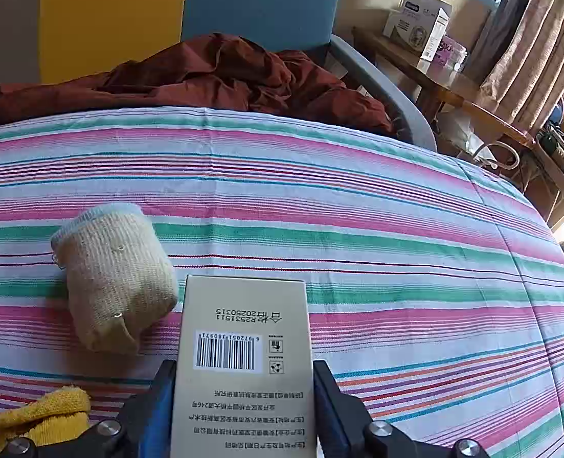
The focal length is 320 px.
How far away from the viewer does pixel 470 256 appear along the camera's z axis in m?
0.268

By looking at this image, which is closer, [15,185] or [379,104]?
[15,185]

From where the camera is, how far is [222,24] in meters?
0.650

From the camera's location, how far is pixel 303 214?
9.36 inches

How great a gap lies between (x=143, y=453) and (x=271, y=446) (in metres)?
0.045

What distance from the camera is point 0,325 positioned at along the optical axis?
0.395ft

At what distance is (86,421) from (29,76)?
91.2cm

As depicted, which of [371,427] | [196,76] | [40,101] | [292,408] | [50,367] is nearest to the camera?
[371,427]

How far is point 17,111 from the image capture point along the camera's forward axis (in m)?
0.246

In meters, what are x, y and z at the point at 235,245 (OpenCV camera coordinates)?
(-0.030, 0.011, 0.201)

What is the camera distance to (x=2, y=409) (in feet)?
0.303

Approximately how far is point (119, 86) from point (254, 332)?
15.57 inches

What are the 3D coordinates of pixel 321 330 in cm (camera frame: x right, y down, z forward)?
(2.4, 5.9, 17.8)

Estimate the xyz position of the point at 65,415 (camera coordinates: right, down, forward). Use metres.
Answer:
(-0.082, 0.069, 0.083)

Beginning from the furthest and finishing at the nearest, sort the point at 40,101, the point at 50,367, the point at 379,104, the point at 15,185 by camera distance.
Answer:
the point at 379,104, the point at 40,101, the point at 15,185, the point at 50,367

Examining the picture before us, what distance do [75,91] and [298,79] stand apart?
1.155ft

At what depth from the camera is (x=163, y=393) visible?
0.086 metres

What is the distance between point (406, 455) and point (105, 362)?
0.143m

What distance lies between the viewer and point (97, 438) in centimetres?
5.7

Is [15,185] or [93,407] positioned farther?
[15,185]

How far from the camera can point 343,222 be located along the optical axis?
9.57 inches

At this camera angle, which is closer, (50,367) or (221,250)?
(50,367)

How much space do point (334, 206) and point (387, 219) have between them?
0.165ft
